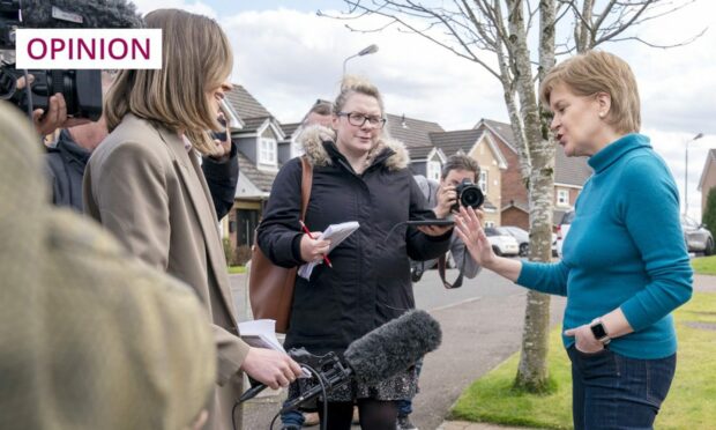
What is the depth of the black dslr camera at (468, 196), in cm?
349.2
